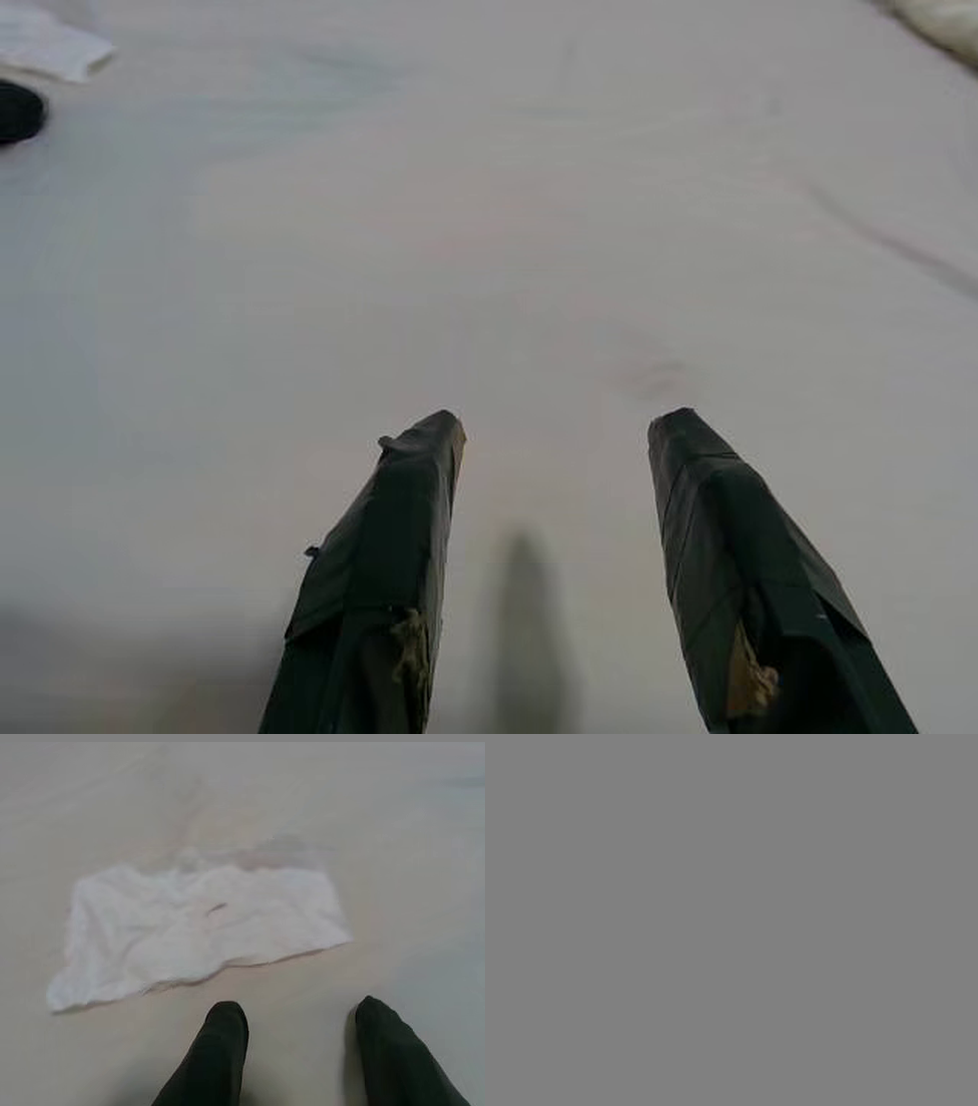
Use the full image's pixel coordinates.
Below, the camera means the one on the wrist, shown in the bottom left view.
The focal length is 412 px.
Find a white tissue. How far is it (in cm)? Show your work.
Position in the image: (193, 930)
Endpoints: (64, 945), (332, 883)
Apparent span = √((332 - 64)² + (945 - 883)²) = 275 px
Physical span ≈ 8.2 cm
Depth = focal length × physical span / apparent span = 412 × 8.2 / 275 = 12.3 cm
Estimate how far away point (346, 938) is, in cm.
11.5
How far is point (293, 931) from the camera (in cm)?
11.8
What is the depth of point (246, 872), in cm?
13.3
